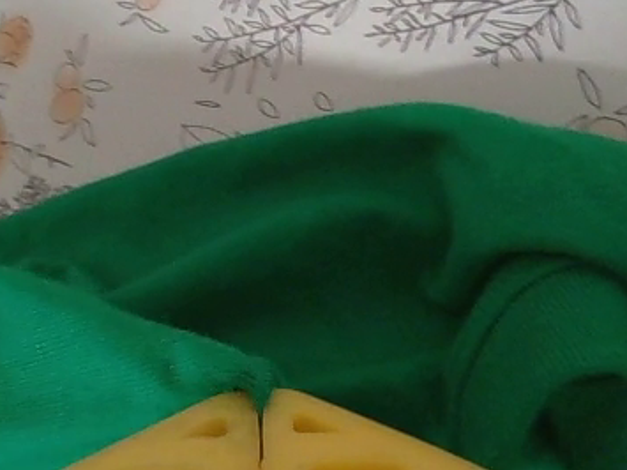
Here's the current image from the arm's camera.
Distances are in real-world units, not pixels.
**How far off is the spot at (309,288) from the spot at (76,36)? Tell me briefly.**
Roughly 11.9 cm in a straight line.

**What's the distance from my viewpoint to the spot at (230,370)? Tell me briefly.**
Estimated at 9.8 cm.

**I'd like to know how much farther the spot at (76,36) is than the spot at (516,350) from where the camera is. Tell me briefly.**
Looks like 9.6 cm.

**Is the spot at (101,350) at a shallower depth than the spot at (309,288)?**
Yep.

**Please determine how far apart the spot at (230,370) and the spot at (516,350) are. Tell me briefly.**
approx 4.5 cm

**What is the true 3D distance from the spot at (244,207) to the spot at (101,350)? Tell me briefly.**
Roughly 6.5 cm in a straight line.

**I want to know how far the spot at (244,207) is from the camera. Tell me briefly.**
Depth: 16.8 cm.

